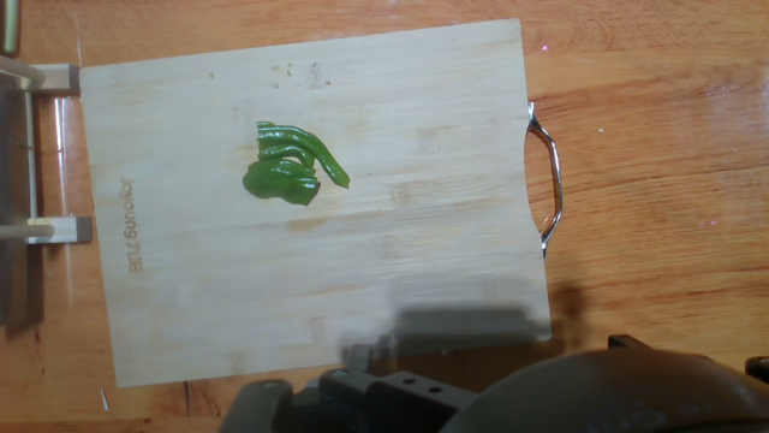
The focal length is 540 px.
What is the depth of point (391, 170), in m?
0.410
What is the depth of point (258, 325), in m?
0.415
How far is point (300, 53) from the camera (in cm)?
40.7
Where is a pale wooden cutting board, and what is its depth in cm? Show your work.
Location: (268, 282)
Opposite edges: (98, 228), (524, 179)
Apparent size = sqrt((524 - 98)^2 + (228 - 179)^2) = 429 px
Physical size ≈ 32.3 cm
Distance = focal length * physical size / apparent size = 540 * 32.3 / 429 = 40.7 cm
